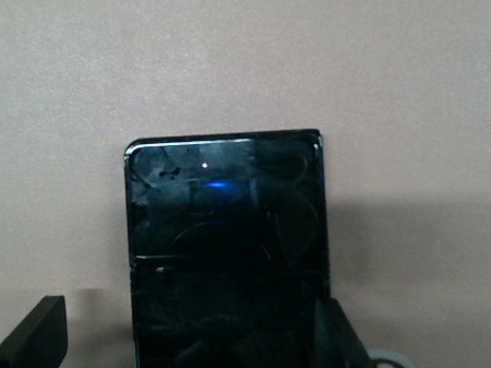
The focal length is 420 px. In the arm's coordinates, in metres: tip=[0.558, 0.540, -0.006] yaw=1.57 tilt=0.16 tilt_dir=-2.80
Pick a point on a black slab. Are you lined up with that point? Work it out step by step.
Black slab: pixel (225, 274)
Where the gripper would land: (194, 309)
Offset right in the picture ~ 0.012 m
Offset up in the picture ~ 0.016 m
Picture right, in the arm's axes = (cos(yaw), sin(yaw)) = (cos(1.57), sin(1.57)) = (0.001, 1.000)
Picture up, in the arm's axes = (-sin(yaw), cos(yaw)) = (-1.000, 0.001)
Move = offset right * picture right + offset up * picture up = 0.012 * (0.001, 1.000) + 0.016 * (-1.000, 0.001) = (-0.016, 0.012) m
New position = tip + move = (0.558, 0.540) + (-0.016, 0.012) = (0.542, 0.552) m
Distance to move = sqrt((-0.016)**2 + 0.012**2) = 0.02000 m
Lined up (within 0.02 m)? 0.02000 >= 0.02, so no
